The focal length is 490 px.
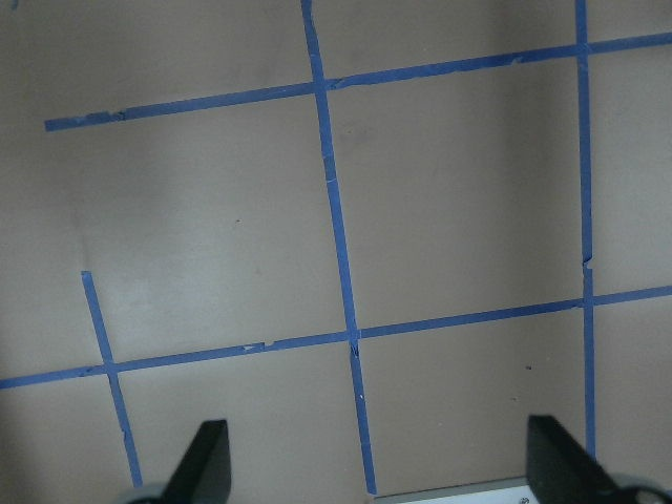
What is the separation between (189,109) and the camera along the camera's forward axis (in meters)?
0.439

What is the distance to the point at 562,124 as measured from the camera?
45.0 centimetres

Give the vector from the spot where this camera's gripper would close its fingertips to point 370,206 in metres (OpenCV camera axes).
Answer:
(0.018, -0.101, 0.302)

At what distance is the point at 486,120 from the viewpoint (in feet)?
1.468

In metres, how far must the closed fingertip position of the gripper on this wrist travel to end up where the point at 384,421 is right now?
0.374

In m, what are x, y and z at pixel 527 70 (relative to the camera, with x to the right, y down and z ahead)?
(0.170, -0.163, 0.439)

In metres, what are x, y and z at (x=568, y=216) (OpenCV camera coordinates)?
(0.221, -0.034, 0.469)

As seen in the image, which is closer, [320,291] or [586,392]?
[320,291]

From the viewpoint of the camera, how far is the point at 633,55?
0.438 metres

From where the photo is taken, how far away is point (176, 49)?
42.8 cm

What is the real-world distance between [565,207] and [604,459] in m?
0.285

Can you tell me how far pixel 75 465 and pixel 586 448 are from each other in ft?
1.796

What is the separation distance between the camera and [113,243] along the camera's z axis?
46.4 cm

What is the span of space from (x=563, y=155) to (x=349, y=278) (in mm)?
232

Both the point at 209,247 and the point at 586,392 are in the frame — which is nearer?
the point at 209,247

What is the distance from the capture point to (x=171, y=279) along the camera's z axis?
473 mm

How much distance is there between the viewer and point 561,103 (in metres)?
0.446

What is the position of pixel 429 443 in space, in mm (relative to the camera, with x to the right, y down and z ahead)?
(98, 204, 519)

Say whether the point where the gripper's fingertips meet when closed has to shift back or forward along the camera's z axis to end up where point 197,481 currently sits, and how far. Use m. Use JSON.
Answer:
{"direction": "back", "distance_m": 0.045}

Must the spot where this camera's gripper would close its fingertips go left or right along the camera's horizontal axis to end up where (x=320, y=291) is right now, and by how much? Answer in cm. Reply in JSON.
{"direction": "left", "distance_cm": 2.9}

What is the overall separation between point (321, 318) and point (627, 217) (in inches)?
12.29

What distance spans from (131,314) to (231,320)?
0.320ft

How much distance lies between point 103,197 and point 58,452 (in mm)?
278

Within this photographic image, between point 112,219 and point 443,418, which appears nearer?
point 112,219

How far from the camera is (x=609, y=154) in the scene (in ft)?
1.499
